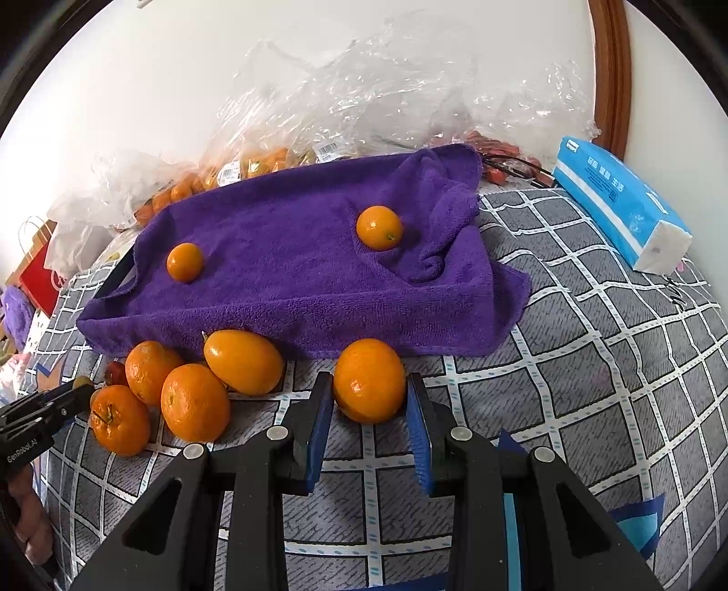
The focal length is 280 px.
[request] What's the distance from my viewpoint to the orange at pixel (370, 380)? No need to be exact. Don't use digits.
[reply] Ten centimetres.
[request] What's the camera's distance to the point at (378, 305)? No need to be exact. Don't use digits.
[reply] Twelve centimetres.
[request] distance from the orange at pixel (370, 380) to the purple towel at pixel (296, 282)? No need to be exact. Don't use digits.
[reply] Eleven centimetres.
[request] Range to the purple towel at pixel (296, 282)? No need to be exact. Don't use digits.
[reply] Nineteen centimetres.
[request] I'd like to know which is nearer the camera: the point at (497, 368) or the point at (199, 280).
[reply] The point at (497, 368).
